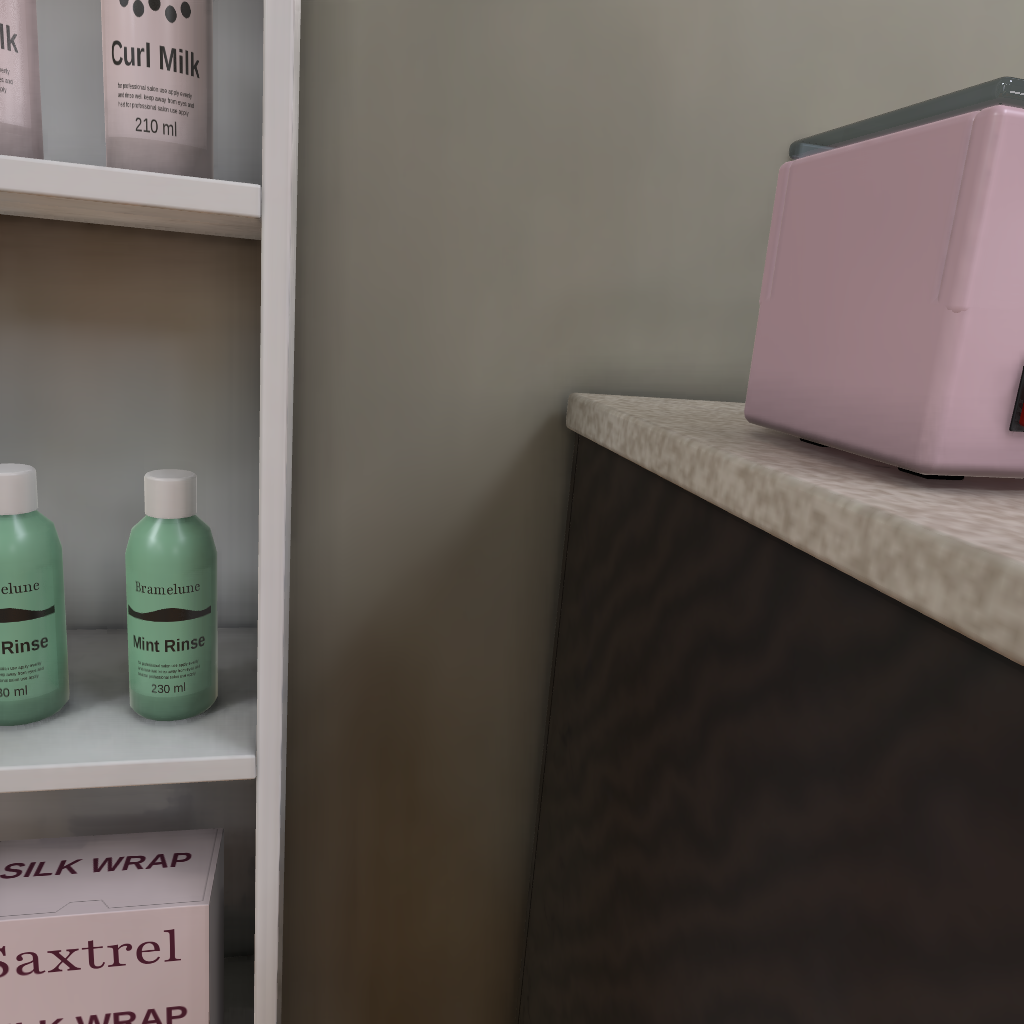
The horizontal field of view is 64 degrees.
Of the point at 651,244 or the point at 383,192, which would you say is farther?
the point at 651,244

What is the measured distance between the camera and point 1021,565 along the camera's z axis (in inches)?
9.73

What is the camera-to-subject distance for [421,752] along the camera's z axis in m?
0.736

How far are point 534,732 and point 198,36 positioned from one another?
58.9 centimetres

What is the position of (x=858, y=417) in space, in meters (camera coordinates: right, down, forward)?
(0.166, -0.045, 0.394)

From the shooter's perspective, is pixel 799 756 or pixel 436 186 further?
pixel 436 186

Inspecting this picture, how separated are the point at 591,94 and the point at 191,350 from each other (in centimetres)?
35.7

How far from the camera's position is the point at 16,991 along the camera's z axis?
0.507m

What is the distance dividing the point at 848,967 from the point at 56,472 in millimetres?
571

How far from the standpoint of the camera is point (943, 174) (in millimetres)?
344

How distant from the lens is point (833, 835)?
34.2 centimetres

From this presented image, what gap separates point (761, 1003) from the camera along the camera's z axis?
1.285 ft

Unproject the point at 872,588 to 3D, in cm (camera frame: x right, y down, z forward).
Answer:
(14.1, 3.0, 32.2)

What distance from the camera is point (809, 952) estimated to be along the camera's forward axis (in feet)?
1.169

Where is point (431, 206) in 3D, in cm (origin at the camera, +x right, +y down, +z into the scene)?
(-6.1, -23.1, 62.1)

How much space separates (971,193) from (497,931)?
2.448ft

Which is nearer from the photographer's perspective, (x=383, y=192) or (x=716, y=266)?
(x=383, y=192)

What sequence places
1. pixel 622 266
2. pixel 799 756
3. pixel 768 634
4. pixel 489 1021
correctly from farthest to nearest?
1. pixel 489 1021
2. pixel 622 266
3. pixel 768 634
4. pixel 799 756

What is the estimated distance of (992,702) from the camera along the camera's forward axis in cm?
26.5

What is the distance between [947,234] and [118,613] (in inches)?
23.26

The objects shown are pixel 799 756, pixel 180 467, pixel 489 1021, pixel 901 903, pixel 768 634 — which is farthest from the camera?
pixel 489 1021

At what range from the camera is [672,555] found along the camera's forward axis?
1.628ft

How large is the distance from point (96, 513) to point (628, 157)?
48.8 cm
